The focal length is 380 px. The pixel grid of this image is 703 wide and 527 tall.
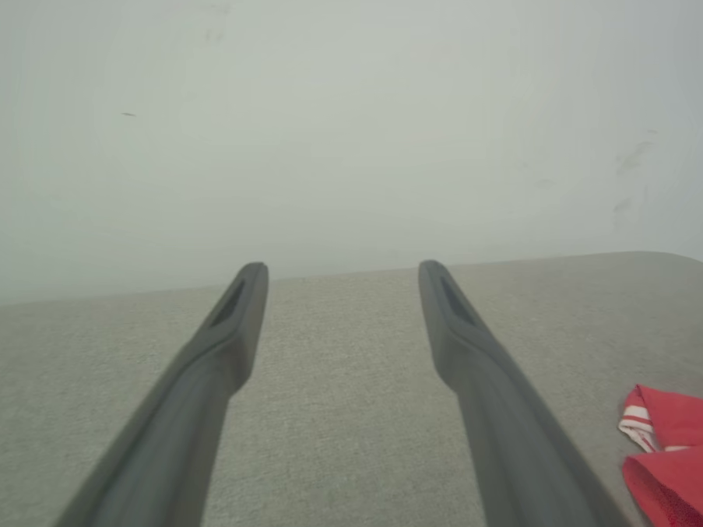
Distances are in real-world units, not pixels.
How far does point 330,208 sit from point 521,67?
358mm

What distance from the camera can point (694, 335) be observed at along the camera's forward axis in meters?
0.37

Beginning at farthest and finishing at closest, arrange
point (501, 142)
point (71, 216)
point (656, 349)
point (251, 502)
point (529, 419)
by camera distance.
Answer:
1. point (501, 142)
2. point (71, 216)
3. point (656, 349)
4. point (251, 502)
5. point (529, 419)

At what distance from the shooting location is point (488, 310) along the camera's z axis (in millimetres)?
390

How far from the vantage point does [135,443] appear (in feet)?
0.20

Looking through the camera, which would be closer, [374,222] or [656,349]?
[656,349]

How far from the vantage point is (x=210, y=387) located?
7.2 cm

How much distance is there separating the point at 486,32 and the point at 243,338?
0.59 metres

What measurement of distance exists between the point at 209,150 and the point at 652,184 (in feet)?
2.67

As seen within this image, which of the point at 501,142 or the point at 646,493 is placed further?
the point at 501,142

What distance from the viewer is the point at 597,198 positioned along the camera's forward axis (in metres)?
0.70

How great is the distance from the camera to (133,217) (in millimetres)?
511

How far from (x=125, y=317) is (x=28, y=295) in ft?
0.93

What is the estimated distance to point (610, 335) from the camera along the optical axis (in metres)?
0.36

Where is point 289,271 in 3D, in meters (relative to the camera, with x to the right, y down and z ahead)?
(-0.097, 0.011, 0.603)

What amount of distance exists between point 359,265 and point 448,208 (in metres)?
0.17

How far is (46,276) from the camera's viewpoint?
1.703 ft

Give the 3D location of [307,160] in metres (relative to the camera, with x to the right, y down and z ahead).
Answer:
(-0.062, -0.146, 0.534)

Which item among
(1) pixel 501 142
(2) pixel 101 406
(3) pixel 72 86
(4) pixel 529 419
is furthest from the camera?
(1) pixel 501 142

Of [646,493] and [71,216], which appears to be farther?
[71,216]

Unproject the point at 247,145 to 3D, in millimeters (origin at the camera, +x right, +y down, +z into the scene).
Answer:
(-139, -158, 505)

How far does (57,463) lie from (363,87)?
1.619 feet

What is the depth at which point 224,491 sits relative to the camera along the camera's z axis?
0.21 meters
